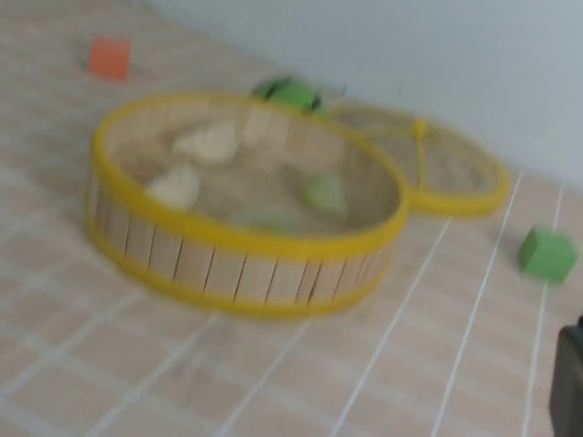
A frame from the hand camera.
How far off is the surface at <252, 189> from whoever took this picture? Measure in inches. 20.3 inches
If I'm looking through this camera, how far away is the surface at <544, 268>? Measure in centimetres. 53.2 centimetres
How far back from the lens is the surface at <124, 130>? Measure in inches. 18.9 inches
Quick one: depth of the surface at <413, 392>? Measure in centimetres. 38.1 centimetres
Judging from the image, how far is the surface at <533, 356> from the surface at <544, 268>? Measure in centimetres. 11.7 centimetres
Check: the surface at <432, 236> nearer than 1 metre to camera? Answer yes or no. yes
